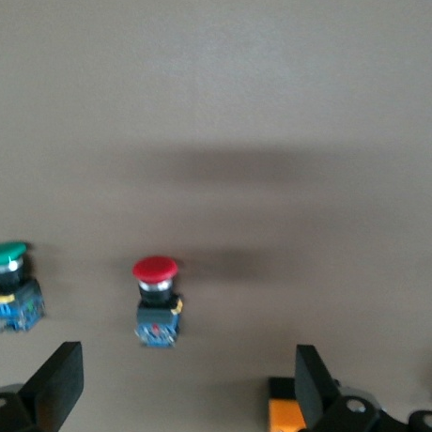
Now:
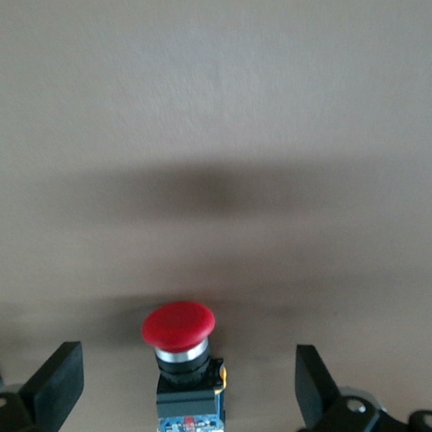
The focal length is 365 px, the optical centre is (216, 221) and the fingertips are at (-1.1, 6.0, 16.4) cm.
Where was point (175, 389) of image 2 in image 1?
[148, 307]
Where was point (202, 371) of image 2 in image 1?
[166, 299]
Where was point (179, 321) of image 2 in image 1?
[155, 267]
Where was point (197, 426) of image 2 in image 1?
[160, 332]
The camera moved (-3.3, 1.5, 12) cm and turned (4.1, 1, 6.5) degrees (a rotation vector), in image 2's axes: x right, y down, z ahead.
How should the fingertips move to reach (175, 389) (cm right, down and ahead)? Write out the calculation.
In image 1: (148, 307)
Lens distortion: small
Corrected for the turn = (148, 307) rotated by (-4.1, -1, -6.5) degrees = (152, 343)
Parallax in y = 343 - 389 = -46 px
Pixels from centre = 343 - 221 = 122 px
Depth = (focal length × move down - pixels from centre × move ahead) / parallax = (365 × 1.5 - 122 × 12) / (-46) = (547.5 - 1464) / (-46) = -916.5 / (-46) = 19.9 cm
Right of the camera = (x - centre x) × depth / focal length = (175 - 216) × 19.9 / 365 = -2.2 cm
Down from the camera = (y - centre y) × depth / focal length = (389 - 221) × 19.9 / 365 = 9.2 cm
Offset = (right, down, depth) - fingertips = (-2.2, 9.2, 19.9) - (-1.1, 6.0, 16.4) = (-1.1, 3.2, 3.5) cm
Would closing now pinch that exact spot? no
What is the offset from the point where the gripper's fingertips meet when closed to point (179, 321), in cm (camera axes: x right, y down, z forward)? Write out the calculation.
In image 1: (155, 267)
Lens distortion: small
Corrected for the turn = (155, 267) rotated by (-4.1, -1, -6.5) degrees = (155, 301)
Parallax in x = 155 - 179 = -24 px
Pixels from centre = 155 - 216 = -61 px
Depth = (focal length × move right - pixels from centre × move ahead) / parallax = (365 × (-3.3) - (-61) × 12) / (-24) = (-1204.5 - (-732)) / (-24) = -472.5 / (-24) = 19.7 cm
Right of the camera = (x - centre x) × depth / focal length = (179 - 216) × 19.7 / 365 = -2.0 cm
Down from the camera = (y - centre y) × depth / focal length = (321 - 221) × 19.7 / 365 = 5.4 cm
Offset = (right, down, depth) - fingertips = (-2.0, 5.4, 19.7) - (-1.1, 6.0, 16.4) = (-0.9, -0.6, 3.3) cm
Would closing now pinch that exact spot? no
